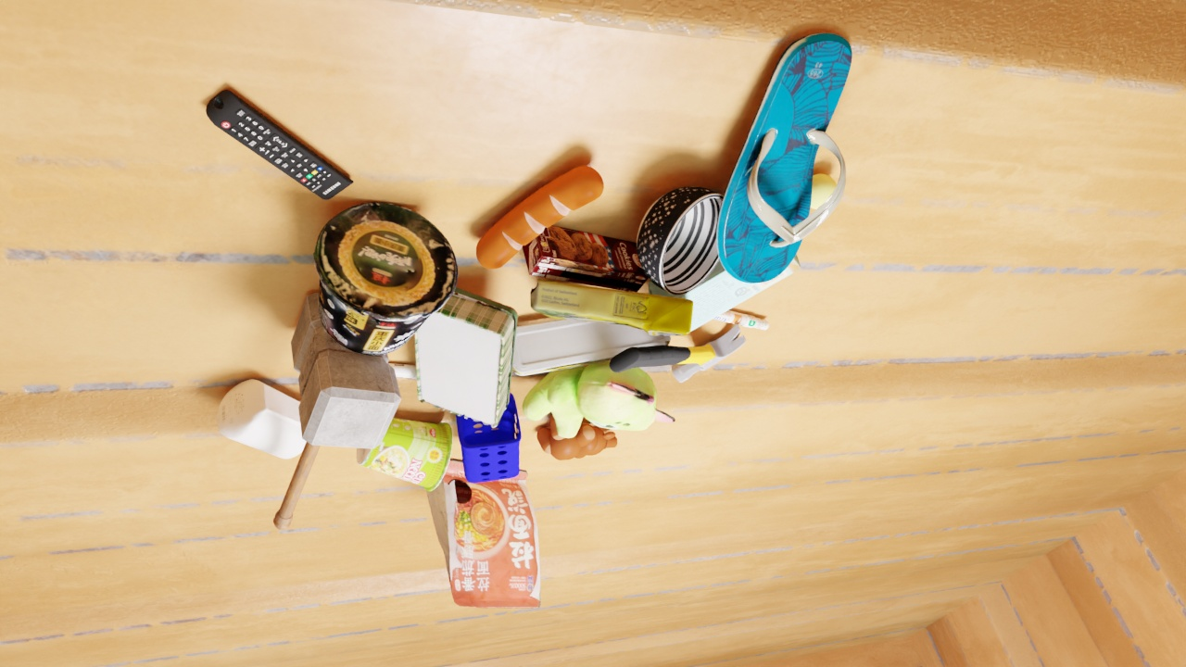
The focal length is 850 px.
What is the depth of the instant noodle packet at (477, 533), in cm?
132.5
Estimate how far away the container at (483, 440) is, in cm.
121.1
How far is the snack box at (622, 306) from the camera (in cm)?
97.0
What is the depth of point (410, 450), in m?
1.126
